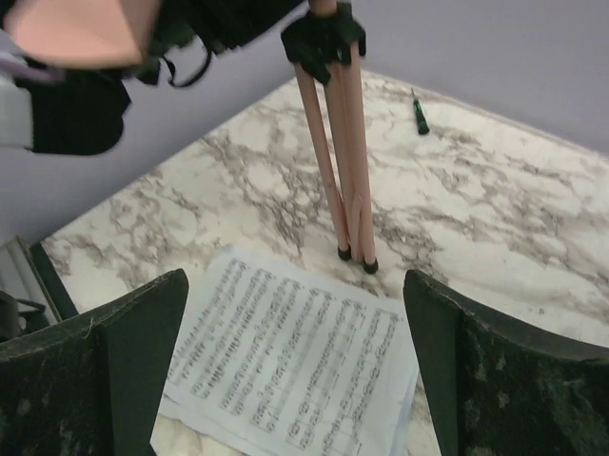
So how far is the small black-green stick @ (x=419, y=114) from the surface at (x=57, y=182)? 65.6 cm or so.
